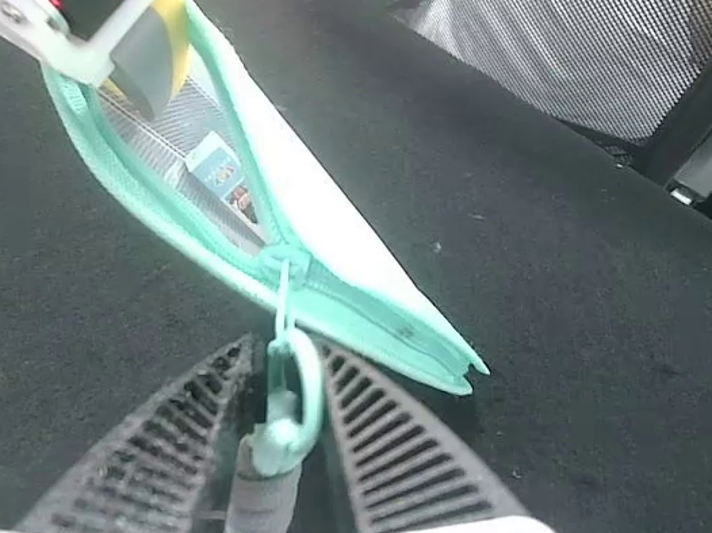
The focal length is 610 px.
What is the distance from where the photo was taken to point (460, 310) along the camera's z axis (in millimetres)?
346

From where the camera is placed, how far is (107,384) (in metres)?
0.279

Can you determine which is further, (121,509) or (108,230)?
(108,230)

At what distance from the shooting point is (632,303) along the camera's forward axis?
37.1cm

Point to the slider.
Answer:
(279, 267)

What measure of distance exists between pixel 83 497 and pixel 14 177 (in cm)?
32.0

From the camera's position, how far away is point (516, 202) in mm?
412

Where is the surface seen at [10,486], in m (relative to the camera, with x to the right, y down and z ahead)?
(-0.141, 0.089, 0.245)

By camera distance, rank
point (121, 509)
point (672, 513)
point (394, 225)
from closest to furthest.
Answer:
point (121, 509) → point (672, 513) → point (394, 225)

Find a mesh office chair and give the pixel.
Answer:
[577,27]

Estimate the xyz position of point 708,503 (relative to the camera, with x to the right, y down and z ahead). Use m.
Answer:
(0.165, 0.111, 0.298)

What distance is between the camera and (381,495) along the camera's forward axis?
9.0 cm

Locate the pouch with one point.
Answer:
(321, 218)

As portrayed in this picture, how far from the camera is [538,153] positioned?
0.450 m

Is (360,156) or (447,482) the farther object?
(360,156)

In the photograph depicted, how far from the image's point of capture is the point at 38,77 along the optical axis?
1.341 feet

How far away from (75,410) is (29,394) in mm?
22

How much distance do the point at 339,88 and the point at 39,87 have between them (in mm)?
207

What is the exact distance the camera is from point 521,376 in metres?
0.325

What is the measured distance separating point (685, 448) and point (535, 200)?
0.174m
